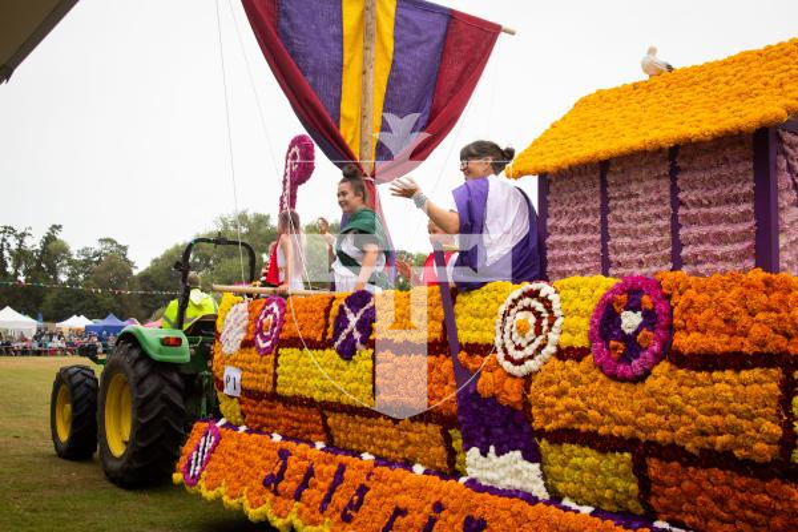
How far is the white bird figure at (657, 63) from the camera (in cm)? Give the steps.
Edge pixels: (649, 46), (671, 71)
Physical size: about 30.7 cm
Size in pixels = sqrt((671 - 649)^2 + (71 - 46)^2) = 33 px
Focal length: about 780 px
Distance from the camera = focal length * physical size / size in pixels = 780 * 30.7 / 33 = 725.6 cm
